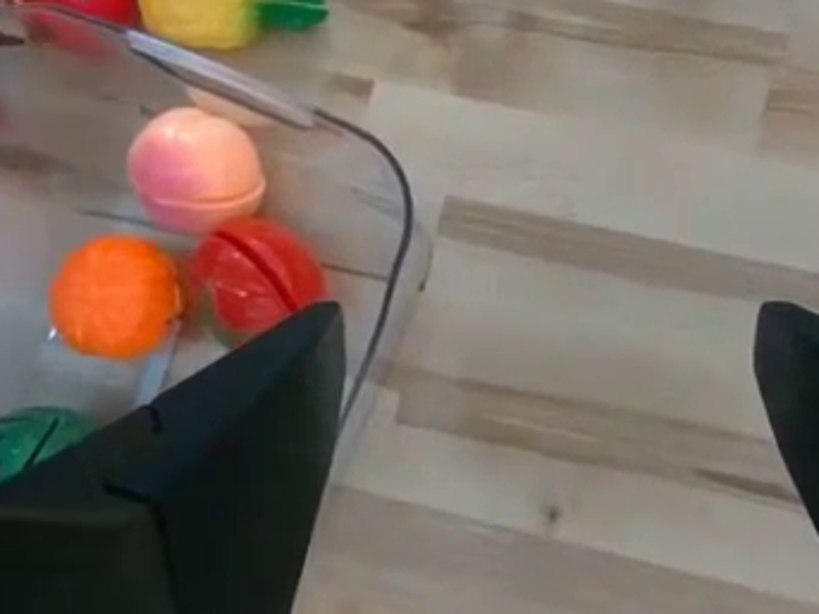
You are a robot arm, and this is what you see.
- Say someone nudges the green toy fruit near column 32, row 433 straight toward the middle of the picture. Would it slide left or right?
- right
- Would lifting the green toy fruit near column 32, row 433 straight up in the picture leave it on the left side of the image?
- yes
